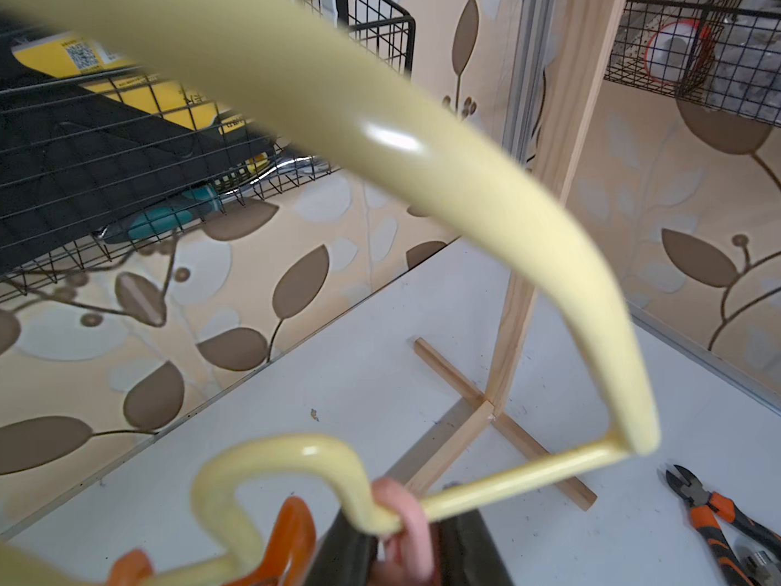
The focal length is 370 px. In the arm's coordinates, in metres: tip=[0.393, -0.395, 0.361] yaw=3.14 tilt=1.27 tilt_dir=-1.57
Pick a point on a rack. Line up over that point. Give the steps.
Rack: pixel (25, 172)
Spot straight below the gripper: (409, 502)
Gap right in the picture ~ -0.163 m
Gap up in the picture ~ 0.114 m
Picture right, in the arm's axes = (cos(yaw), sin(yaw)) = (cos(3.14), sin(3.14)) = (-1.000, 0.002)
Picture up, in the arm's axes = (-sin(yaw), cos(yaw)) = (-0.002, -1.000)
Move = gap right * picture right + gap up * picture up = -0.163 * (-1.000, 0.002) + 0.114 * (-0.002, -1.000) = (0.163, -0.114) m
Target = tip + move = (0.393, -0.395) + (0.163, -0.114) = (0.556, -0.509) m
Distance to move = sqrt(0.163**2 + (-0.114)**2) = 0.199 m
Lined up before the move (within 0.02 m)? 0.199 >= 0.02, so no
